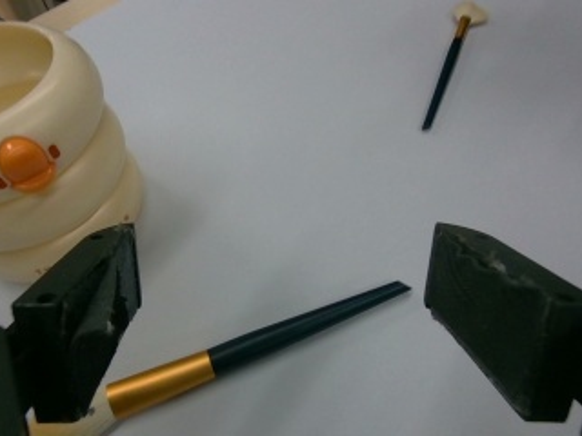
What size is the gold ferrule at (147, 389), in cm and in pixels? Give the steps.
Real span ≈ 4.5 cm
Edge pixels: (109, 404), (212, 366)
Span in the image = sqrt((212 - 109)^2 + (404 - 366)^2) = 110 px
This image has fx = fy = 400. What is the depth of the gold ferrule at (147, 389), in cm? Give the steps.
Depth = focal length * real span / span in the image = 400 * 4.5 / 110 = 16.4 cm
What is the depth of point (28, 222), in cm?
16.7
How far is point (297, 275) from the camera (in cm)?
20.6
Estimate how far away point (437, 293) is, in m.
0.094
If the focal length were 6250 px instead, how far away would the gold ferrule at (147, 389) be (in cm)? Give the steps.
Depth = focal length * real span / span in the image = 6250 * 4.5 / 110 = 255.7 cm
